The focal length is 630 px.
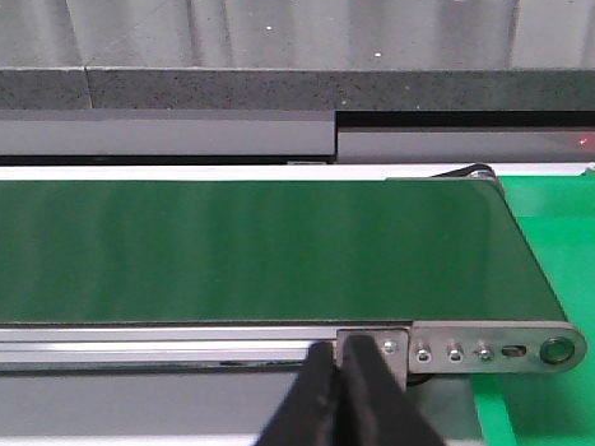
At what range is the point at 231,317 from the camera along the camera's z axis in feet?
0.971

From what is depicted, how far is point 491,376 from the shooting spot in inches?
12.31

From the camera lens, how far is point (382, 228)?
0.365m

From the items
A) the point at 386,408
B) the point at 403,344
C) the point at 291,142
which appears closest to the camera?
the point at 386,408

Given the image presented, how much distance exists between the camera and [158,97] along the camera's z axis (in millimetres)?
571

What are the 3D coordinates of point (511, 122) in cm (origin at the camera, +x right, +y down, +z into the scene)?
(20.6, -9.6, 59.4)

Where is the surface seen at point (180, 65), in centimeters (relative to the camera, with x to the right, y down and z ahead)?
(-10.4, -14.0, 56.5)

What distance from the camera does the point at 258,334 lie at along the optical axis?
29.3 centimetres

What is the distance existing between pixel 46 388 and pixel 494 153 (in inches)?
17.48

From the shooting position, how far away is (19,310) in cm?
30.6

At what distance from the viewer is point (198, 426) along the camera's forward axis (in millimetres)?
332

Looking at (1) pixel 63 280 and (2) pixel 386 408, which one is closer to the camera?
(2) pixel 386 408

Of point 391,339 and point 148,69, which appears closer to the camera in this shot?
point 391,339

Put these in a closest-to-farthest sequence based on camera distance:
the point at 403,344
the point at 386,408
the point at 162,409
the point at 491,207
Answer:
the point at 386,408, the point at 403,344, the point at 162,409, the point at 491,207

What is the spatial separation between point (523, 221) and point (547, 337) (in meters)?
0.229

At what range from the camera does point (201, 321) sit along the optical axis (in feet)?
0.968

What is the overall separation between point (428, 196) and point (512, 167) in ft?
0.770

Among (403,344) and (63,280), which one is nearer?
(403,344)

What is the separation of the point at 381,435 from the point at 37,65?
0.566 m

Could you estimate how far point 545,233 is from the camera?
481 mm

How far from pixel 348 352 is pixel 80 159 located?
1.859 ft

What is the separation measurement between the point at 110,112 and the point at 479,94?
1.115 ft

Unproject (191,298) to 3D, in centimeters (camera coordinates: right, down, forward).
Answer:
(-5.1, 3.7, 31.1)
